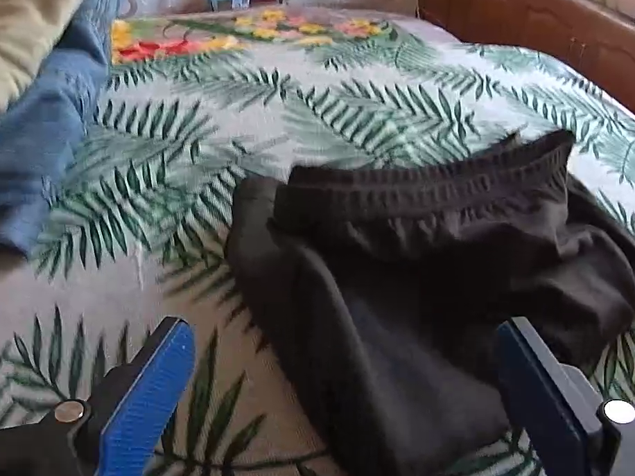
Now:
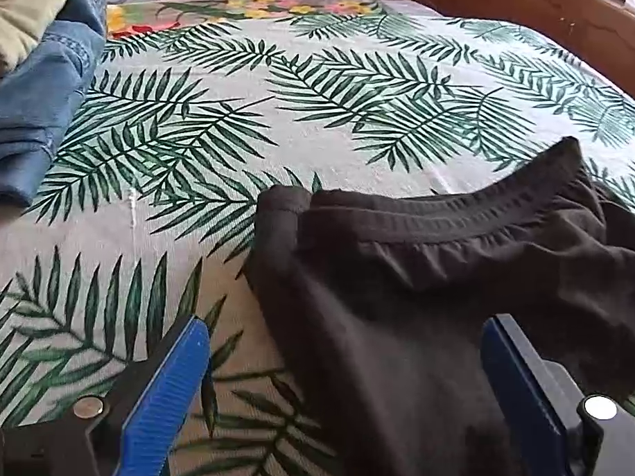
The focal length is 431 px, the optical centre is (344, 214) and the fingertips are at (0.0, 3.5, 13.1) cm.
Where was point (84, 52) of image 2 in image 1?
[84, 87]
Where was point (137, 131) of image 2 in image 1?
[143, 175]
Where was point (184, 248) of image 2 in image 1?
[198, 314]
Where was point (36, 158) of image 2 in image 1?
[33, 207]
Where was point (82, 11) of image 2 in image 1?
[82, 39]
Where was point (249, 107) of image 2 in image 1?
[265, 149]
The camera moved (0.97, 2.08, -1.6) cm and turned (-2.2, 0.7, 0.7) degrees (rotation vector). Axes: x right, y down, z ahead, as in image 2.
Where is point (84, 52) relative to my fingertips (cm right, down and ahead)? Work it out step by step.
Same point in image 1: (84, 87)
Lens distortion: too large to triangulate
Depth ≈ 19.7 cm
Right of the camera ≈ -14.6 cm
Down from the camera ≈ -9.1 cm
From the fingertips = (right, down, depth) − fingertips = (-14.6, -9.1, 19.7) − (0.0, 3.5, 13.1) = (-14.6, -12.6, 6.6) cm
Between the fingers? no
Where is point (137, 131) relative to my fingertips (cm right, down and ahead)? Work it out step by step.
Same point in image 1: (143, 175)
Lens distortion: too large to triangulate
Depth ≈ 23.6 cm
Right of the camera ≈ -12.5 cm
Down from the camera ≈ -5.0 cm
From the fingertips = (right, down, depth) − fingertips = (-12.5, -5.0, 23.6) − (0.0, 3.5, 13.1) = (-12.5, -8.5, 10.5) cm
Between the fingers? no
